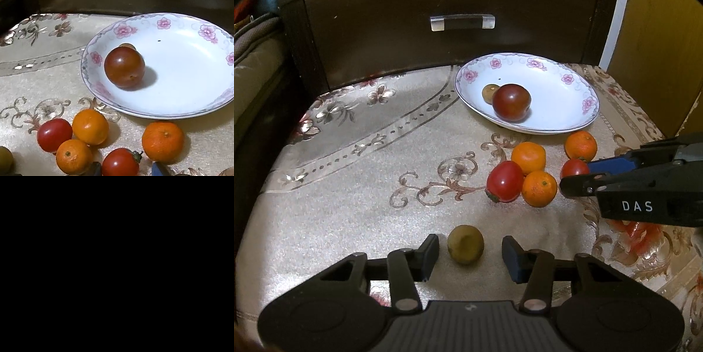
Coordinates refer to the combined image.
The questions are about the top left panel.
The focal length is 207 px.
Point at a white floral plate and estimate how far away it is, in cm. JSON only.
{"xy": [183, 98], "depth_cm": 20.3}
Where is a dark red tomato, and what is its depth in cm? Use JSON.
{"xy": [125, 67], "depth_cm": 19.5}
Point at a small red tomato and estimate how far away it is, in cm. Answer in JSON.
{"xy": [120, 166], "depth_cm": 15.0}
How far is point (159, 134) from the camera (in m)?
0.157
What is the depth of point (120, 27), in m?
0.259
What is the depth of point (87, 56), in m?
0.223
